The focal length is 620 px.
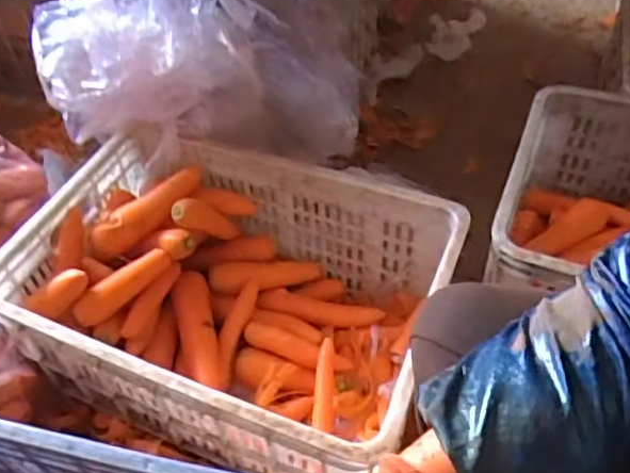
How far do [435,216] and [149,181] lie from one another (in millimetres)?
447

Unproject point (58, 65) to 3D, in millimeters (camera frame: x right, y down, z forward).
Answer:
(-365, -243, 853)

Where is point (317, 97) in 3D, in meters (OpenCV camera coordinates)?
(0.004, -0.256, 1.129)

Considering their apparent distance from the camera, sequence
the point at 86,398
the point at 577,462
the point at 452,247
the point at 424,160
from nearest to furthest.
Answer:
1. the point at 577,462
2. the point at 452,247
3. the point at 86,398
4. the point at 424,160

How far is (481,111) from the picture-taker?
1.444 metres

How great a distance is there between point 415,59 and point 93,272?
3.390ft

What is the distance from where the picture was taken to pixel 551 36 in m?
1.647

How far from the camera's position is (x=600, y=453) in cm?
33.8

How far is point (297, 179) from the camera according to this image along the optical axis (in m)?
0.901

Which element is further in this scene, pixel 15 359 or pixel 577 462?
pixel 15 359

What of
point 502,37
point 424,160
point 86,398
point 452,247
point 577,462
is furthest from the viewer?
point 502,37

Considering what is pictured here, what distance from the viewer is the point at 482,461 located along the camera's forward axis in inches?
12.59

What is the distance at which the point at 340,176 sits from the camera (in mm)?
855

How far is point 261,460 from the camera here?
0.723 metres

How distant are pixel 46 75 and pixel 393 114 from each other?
2.692ft

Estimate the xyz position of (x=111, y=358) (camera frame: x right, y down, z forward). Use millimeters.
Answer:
(-222, 133, 663)

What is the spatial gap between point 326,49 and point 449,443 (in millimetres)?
1033

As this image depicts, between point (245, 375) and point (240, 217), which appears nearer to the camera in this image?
point (245, 375)

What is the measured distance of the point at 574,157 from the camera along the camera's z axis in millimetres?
1031

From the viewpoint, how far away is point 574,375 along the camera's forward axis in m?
0.342

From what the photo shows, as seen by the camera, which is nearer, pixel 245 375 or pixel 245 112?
pixel 245 375

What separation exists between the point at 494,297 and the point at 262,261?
589 mm

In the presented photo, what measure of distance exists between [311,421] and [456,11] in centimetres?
134.4
